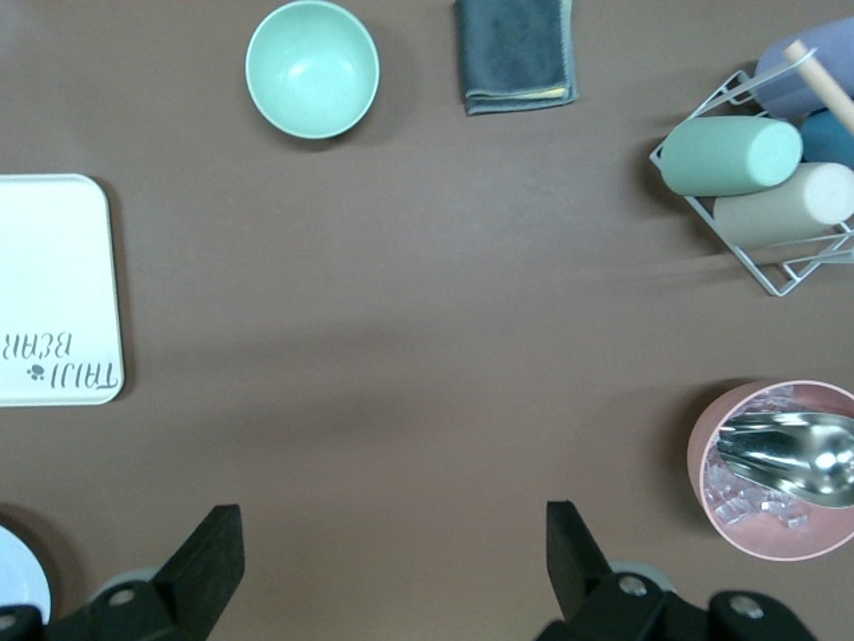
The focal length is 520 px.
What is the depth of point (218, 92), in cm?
57.3
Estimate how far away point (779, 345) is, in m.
0.606
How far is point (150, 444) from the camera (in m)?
0.626
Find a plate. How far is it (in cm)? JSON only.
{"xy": [60, 334], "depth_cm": 60.7}
